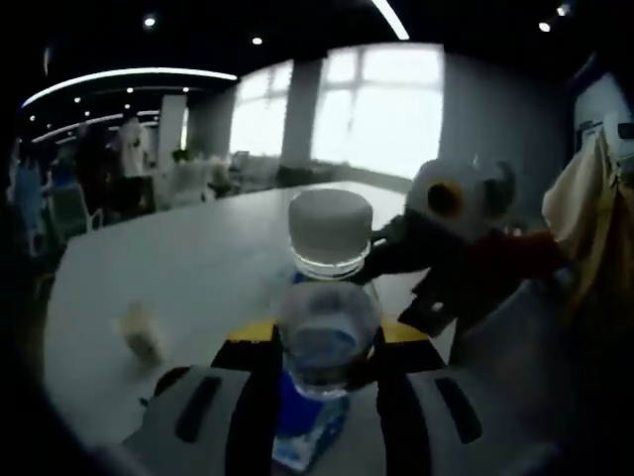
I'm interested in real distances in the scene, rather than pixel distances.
A straight line from the spot at (401, 187) to the spot at (225, 312) would be 2.27 m long.
The depth of the spot at (494, 219) is 0.12 m.
Checking the spot at (173, 196) against the spot at (401, 187), the one with less depth is the spot at (173, 196).
The spot at (364, 156) and the spot at (173, 196) sit about 2.21 m from each other.
Out of the spot at (213, 73) and the spot at (225, 312), the one further from the camera is the spot at (213, 73).
